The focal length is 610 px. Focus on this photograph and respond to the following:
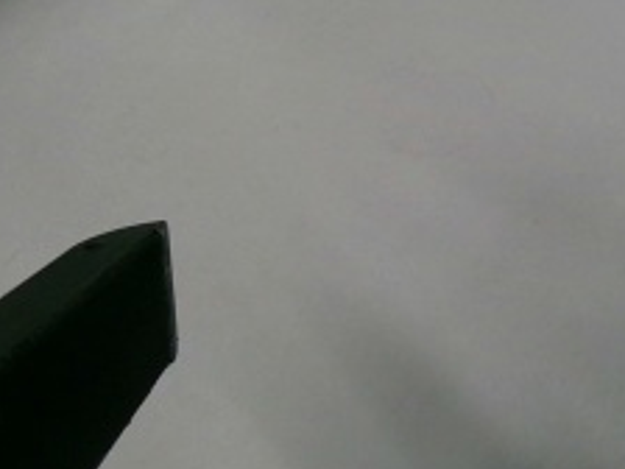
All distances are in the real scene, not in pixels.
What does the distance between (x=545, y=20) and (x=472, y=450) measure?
0.148 metres

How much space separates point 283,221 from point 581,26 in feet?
0.404

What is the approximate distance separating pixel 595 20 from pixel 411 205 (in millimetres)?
94

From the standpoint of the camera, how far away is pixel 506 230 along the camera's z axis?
16.9 centimetres

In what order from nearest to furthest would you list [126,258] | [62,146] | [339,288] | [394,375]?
[126,258] < [394,375] < [339,288] < [62,146]

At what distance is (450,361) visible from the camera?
15.6 cm

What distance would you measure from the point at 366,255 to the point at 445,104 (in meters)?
0.061

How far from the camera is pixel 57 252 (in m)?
0.237

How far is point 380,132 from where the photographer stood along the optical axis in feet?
0.681

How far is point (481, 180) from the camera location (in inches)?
7.12

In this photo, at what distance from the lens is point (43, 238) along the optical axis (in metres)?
0.245

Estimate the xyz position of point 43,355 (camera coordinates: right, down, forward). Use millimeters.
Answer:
(-29, 13, 72)

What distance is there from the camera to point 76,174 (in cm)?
25.9

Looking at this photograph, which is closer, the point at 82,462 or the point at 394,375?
the point at 82,462

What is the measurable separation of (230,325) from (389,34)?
12.6cm

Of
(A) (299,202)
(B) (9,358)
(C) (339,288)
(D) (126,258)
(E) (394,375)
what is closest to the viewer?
(B) (9,358)

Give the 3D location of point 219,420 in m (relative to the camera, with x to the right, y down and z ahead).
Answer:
(-0.025, 0.051, 0.175)

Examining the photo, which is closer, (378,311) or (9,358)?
(9,358)

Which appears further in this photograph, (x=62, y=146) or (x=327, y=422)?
(x=62, y=146)

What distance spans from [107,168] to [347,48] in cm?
10.7

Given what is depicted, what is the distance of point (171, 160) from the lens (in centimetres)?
24.2

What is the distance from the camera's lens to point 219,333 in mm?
191

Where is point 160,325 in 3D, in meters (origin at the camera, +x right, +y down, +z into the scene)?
(-0.022, 0.014, 0.097)
